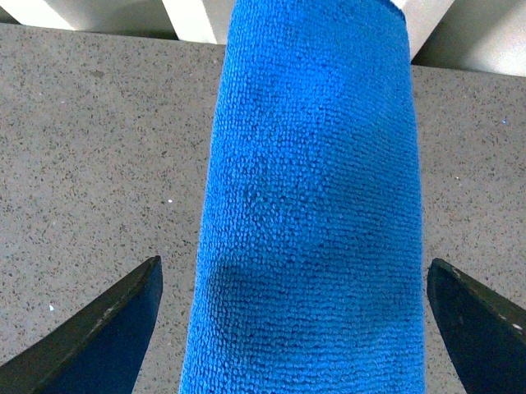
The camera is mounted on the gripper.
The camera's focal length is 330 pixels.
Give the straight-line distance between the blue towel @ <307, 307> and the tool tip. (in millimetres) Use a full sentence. The gap from the gripper tips to the blue towel @ <307, 307> is around 12 millimetres.
